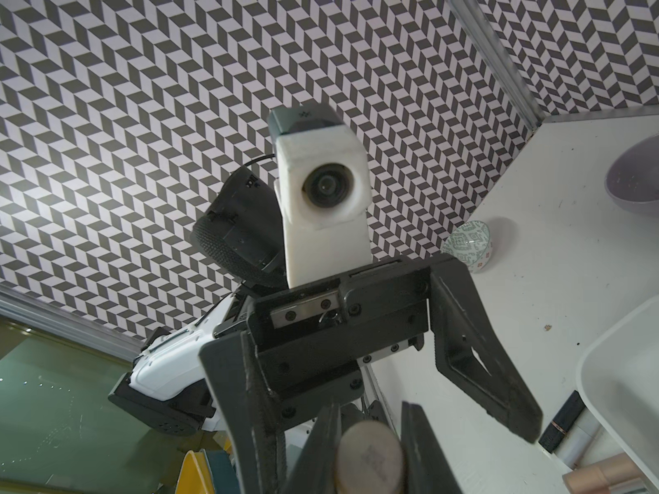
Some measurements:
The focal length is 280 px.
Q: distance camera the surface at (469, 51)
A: About 0.584 meters from the camera.
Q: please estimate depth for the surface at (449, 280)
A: It's about 0.135 meters away.
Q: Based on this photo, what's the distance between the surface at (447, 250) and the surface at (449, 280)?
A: Just about 0.495 meters.
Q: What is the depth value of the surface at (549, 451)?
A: Looks like 0.301 meters.
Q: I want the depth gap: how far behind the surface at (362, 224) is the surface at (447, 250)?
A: Close to 0.440 meters.
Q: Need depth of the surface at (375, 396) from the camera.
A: The camera is 0.564 meters from the surface at (375, 396).
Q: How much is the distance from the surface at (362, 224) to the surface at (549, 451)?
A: 0.379 meters
